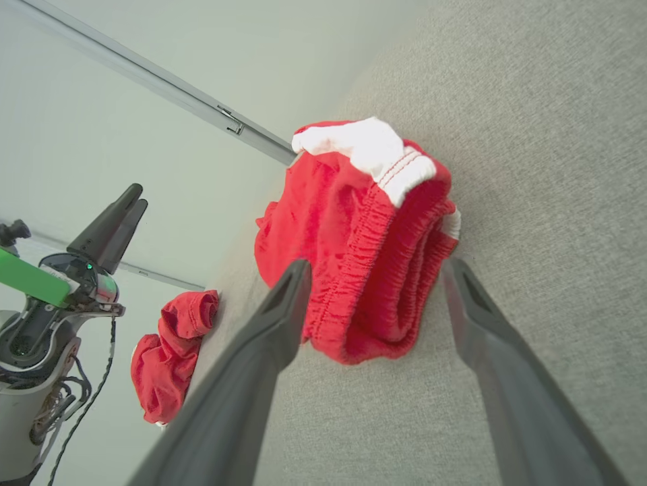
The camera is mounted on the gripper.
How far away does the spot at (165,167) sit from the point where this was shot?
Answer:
about 95.7 centimetres
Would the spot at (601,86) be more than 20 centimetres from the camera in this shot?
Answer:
no
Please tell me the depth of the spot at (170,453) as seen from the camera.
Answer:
about 5.7 centimetres
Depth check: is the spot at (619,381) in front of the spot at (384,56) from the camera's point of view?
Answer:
yes
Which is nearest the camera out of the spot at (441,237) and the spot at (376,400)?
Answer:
the spot at (441,237)
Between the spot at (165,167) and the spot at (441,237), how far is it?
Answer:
about 94.9 centimetres
